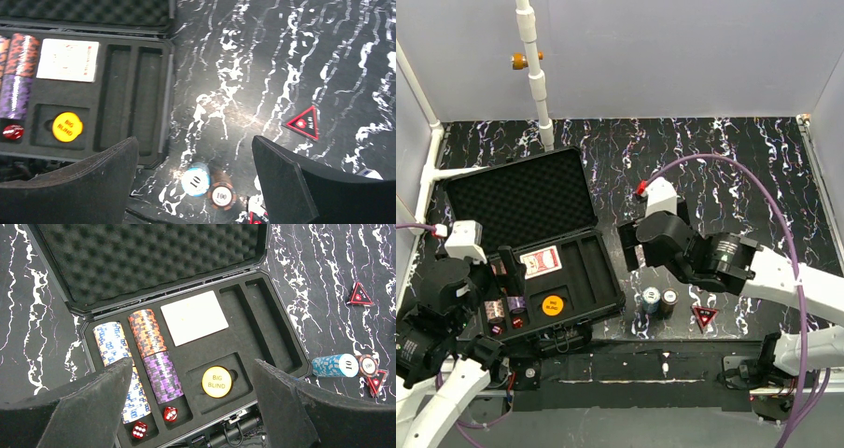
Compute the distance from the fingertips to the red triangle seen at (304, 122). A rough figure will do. 274 millimeters
